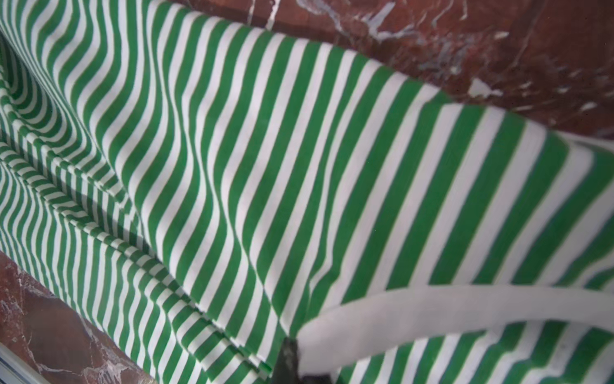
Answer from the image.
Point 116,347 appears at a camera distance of 7 inches.
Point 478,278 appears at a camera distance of 3 inches.
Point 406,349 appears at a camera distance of 4 inches.
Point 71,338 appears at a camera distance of 8 inches.
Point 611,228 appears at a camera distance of 3 inches.
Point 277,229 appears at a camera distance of 4 inches.
